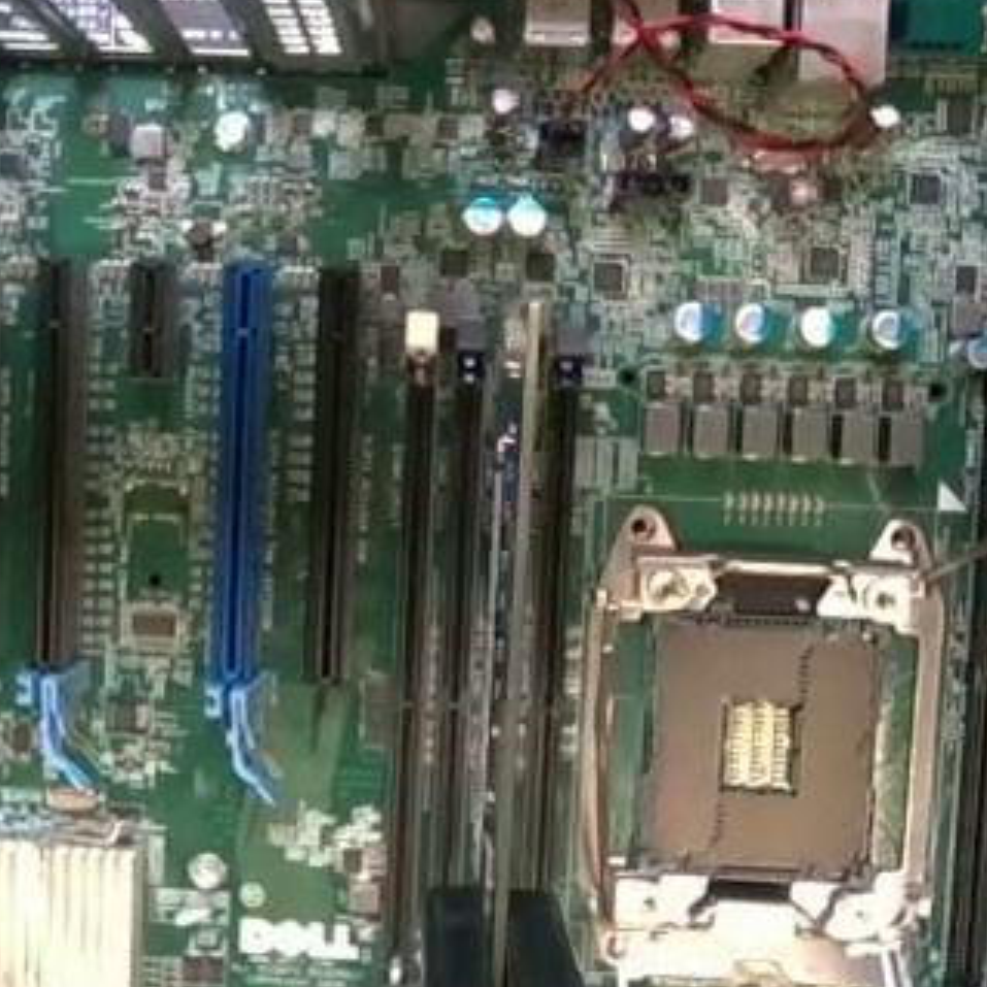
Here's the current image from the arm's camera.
how wide would u say the CPU socket at (759, 747) is
In centimetres, please.

It's about 7.9 centimeters across.

distance camera the CPU socket at (759, 747)
In centimetres, please.

Close to 26.9 centimeters.

